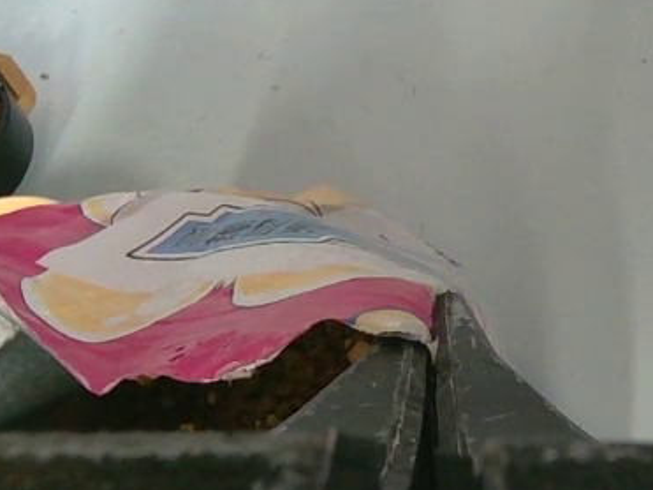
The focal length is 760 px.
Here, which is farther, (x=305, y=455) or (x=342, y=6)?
(x=342, y=6)

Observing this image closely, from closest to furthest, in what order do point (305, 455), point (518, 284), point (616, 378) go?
1. point (305, 455)
2. point (616, 378)
3. point (518, 284)

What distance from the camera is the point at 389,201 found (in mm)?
518

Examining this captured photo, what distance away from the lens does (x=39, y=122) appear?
1.949 feet

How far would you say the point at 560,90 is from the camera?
544mm

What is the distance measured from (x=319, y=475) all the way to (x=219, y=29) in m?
0.618

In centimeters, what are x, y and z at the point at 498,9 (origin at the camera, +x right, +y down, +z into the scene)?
(13.9, -19.0, 59.2)

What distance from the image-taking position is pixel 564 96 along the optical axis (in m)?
0.542

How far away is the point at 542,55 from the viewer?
56.3 centimetres

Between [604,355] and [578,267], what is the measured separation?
61 millimetres

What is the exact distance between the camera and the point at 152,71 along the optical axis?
1.986ft

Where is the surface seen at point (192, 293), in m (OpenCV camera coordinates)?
(-0.025, 0.009, 0.151)

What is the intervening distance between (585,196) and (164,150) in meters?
0.301

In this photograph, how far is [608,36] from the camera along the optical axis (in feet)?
1.850

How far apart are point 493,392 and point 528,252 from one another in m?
0.407

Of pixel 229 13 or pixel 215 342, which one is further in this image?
pixel 229 13

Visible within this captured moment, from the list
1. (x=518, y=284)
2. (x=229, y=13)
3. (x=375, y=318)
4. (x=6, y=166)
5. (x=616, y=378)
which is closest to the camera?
(x=375, y=318)

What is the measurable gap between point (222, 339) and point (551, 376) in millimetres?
344

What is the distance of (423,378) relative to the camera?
99mm

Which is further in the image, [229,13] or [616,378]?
[229,13]

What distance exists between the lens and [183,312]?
0.148 m

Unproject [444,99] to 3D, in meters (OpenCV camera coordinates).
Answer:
(0.088, -0.108, 0.554)

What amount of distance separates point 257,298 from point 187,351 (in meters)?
0.016
